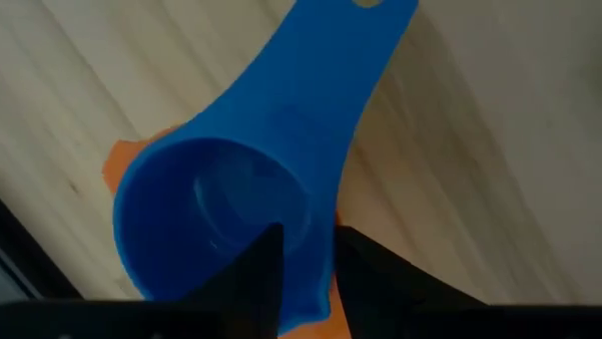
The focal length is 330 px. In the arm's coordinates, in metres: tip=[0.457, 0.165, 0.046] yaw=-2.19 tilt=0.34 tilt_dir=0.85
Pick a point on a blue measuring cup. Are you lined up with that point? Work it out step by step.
Blue measuring cup: pixel (221, 201)
Going straight down, the gripper lands at: (341, 193)
Gap right in the picture ~ -0.045 m
Gap up in the picture ~ 0.002 m
Picture right, in the arm's axes = (cos(yaw), sin(yaw)) = (cos(-2.19), sin(-2.19)) = (-0.580, -0.814)
Picture up, in the arm's axes = (-sin(yaw), cos(yaw)) = (0.814, -0.580)
Move = gap right * picture right + gap up * picture up = -0.045 * (-0.580, -0.814) + 0.002 * (0.814, -0.580) = (0.028, 0.035) m
New position = tip + move = (0.457, 0.165) + (0.028, 0.035) = (0.485, 0.200) m
Distance to move = sqrt(0.028**2 + 0.035**2) = 0.045 m
Lined up (within 0.02 m)? 0.045 >= 0.02, so no
